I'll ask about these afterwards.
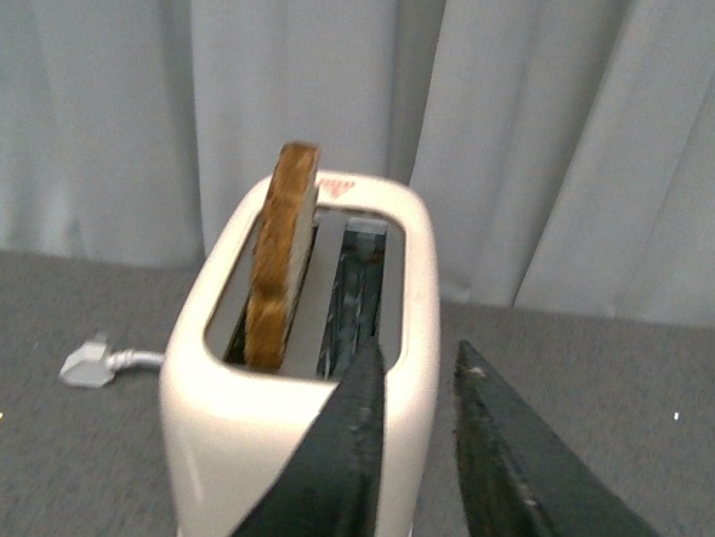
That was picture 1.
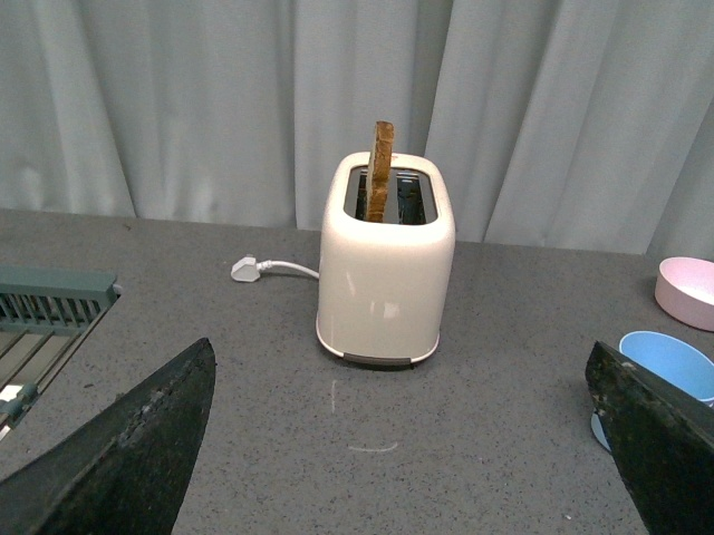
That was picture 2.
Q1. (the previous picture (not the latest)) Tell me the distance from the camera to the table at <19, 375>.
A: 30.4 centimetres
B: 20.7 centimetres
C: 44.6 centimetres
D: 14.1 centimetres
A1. C: 44.6 centimetres

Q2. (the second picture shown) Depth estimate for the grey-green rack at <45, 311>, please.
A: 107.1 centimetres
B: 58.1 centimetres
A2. B: 58.1 centimetres

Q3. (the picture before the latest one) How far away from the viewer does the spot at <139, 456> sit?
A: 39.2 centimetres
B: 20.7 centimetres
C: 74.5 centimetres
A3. A: 39.2 centimetres

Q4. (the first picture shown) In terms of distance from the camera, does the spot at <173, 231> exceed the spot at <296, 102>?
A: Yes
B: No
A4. A: Yes

